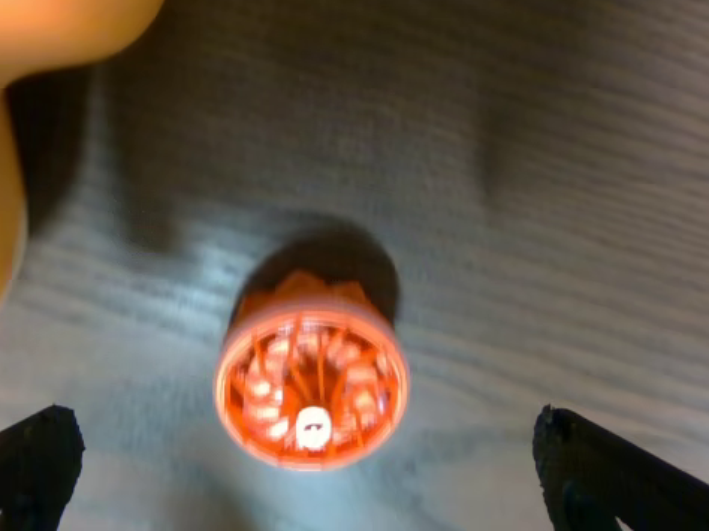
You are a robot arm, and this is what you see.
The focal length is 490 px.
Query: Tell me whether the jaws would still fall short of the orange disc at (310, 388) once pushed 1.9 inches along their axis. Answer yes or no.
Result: no
